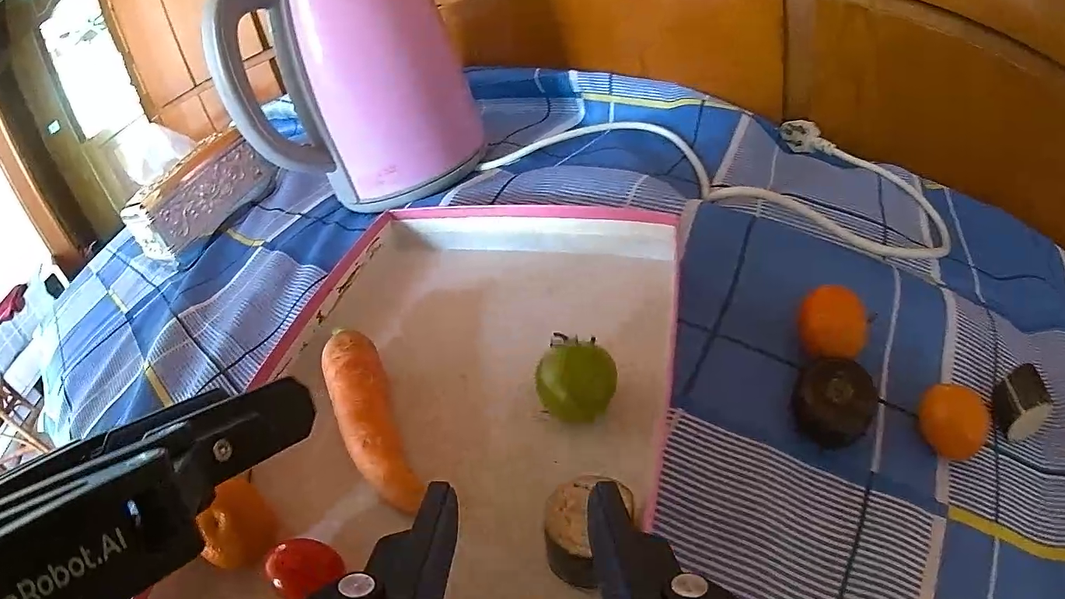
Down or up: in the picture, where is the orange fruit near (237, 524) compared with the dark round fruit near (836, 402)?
down
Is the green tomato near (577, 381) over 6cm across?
nope
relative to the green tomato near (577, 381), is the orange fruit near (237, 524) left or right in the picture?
left
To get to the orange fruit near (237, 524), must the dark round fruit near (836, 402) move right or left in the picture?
left
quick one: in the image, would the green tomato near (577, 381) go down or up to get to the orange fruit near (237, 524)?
down
